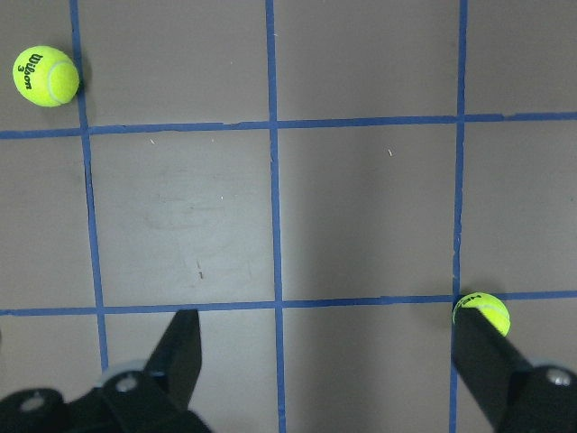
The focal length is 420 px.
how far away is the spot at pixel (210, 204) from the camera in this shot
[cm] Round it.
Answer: ~55 cm
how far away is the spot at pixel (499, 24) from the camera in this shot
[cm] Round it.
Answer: ~52 cm
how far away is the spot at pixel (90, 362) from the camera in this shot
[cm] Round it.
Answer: ~57 cm
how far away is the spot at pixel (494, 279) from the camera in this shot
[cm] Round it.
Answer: ~56 cm
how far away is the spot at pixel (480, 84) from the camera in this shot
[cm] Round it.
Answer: ~53 cm
